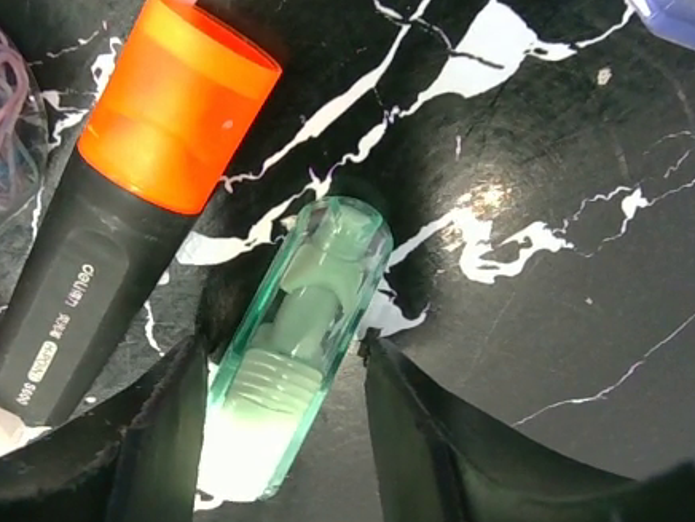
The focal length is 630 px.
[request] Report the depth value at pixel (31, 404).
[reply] roughly 14.3 cm
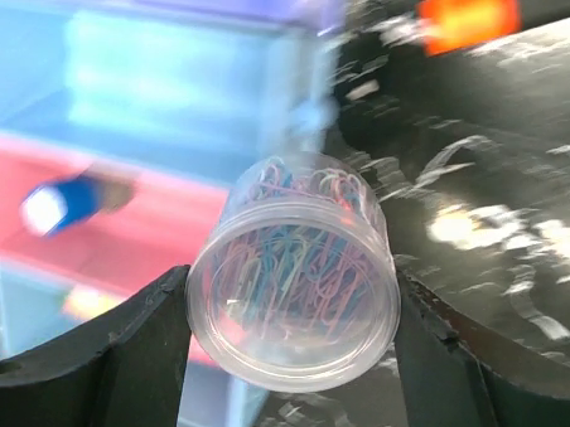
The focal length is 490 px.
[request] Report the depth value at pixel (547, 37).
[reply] roughly 23.1 cm
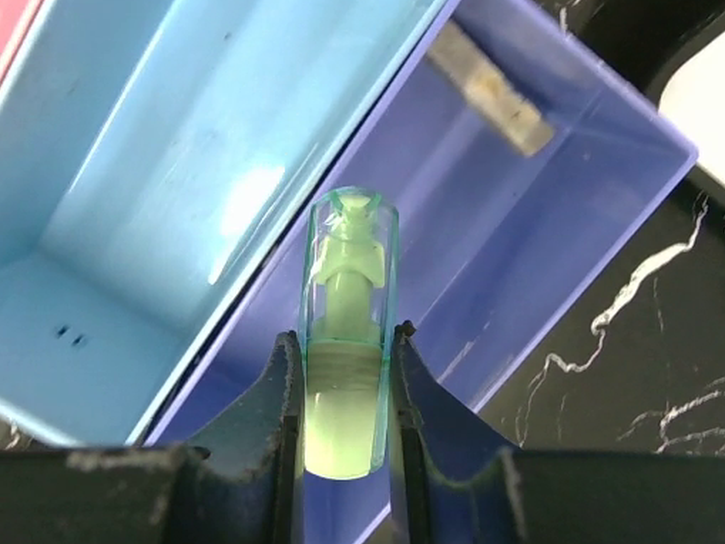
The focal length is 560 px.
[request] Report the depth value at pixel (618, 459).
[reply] roughly 3.3 cm
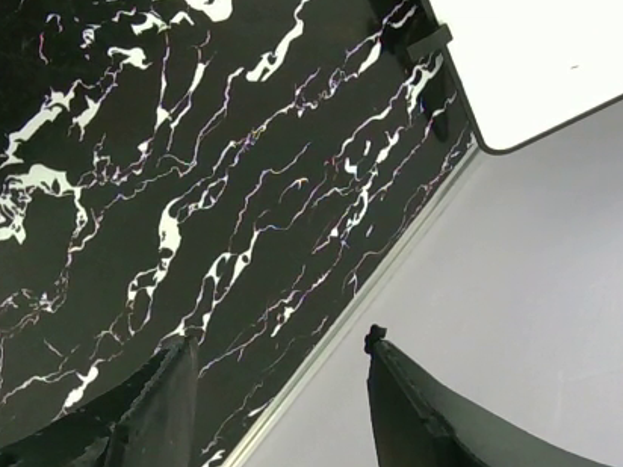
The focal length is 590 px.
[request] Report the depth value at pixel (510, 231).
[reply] roughly 56.3 cm
